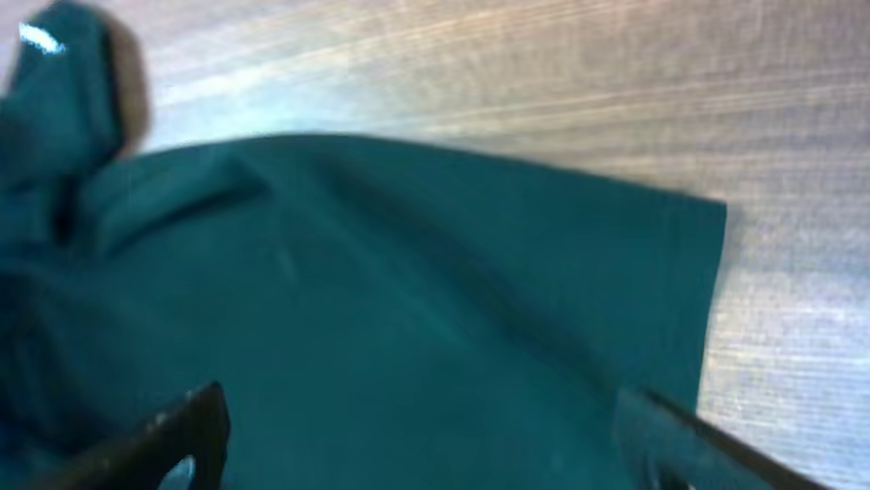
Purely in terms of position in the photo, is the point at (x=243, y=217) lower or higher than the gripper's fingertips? higher
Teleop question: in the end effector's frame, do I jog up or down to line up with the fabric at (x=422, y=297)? down
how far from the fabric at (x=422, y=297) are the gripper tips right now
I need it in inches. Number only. 3.7
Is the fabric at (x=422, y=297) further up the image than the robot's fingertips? yes
